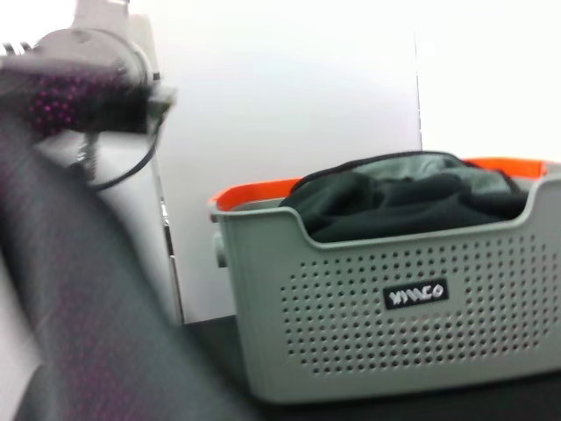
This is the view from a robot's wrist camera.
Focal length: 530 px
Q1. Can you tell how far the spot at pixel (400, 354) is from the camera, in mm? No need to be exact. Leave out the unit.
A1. 482

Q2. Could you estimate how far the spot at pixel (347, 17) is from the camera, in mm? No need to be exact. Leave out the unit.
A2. 765

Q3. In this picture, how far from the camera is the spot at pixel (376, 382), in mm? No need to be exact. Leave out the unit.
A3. 488

